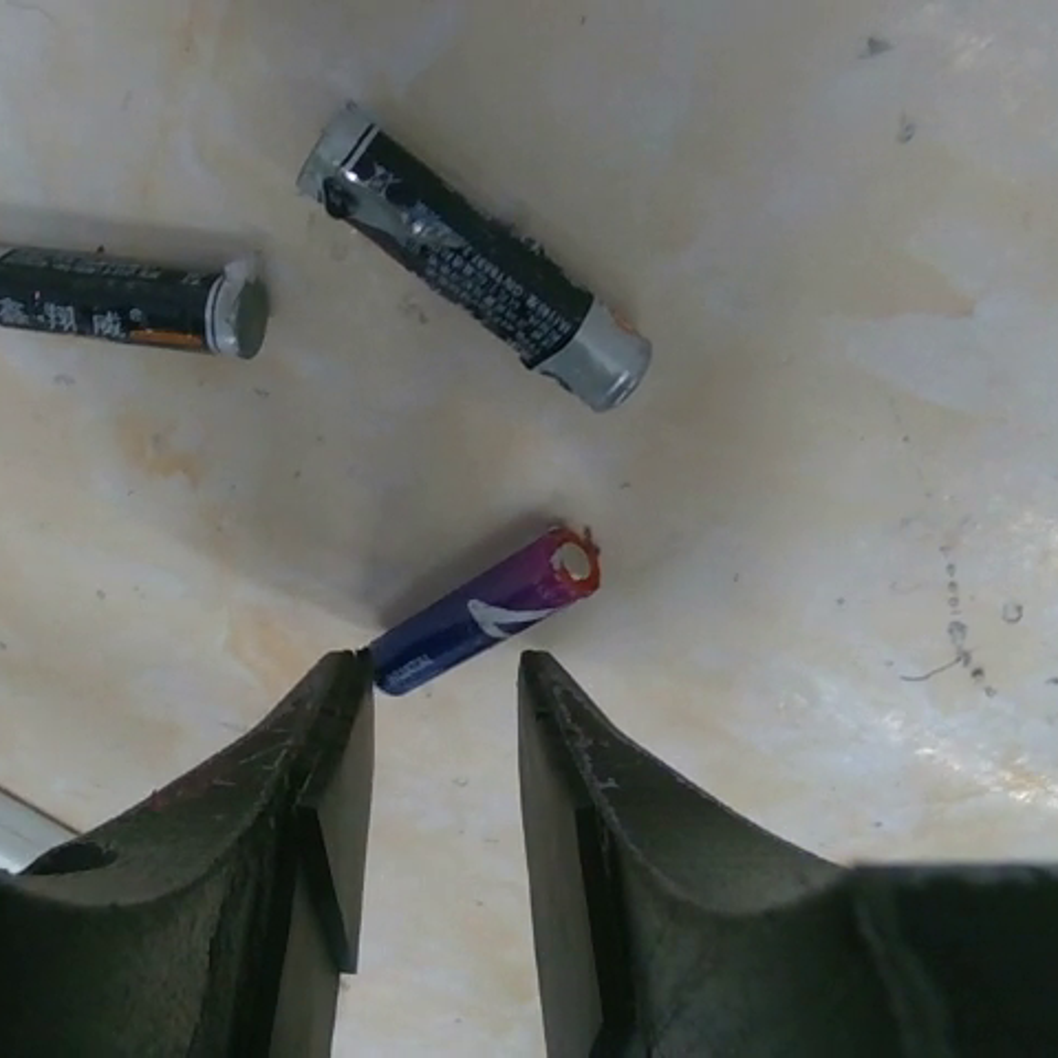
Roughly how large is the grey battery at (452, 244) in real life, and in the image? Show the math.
Real size ≈ 4.2 cm
Edge pixels: (320, 141), (635, 387)
Size in the image = √((635 - 320)² + (387 - 141)²) = 400 px
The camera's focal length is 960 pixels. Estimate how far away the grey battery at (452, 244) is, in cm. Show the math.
Depth = focal length × real size / size in the image = 960 × 4.2 / 400 = 10.1 cm
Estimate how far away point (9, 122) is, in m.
0.109
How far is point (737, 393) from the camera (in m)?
0.113
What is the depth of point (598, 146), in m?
0.097
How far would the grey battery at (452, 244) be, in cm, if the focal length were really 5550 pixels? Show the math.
Depth = focal length × real size / size in the image = 5550 × 4.2 / 400 = 58.3 cm
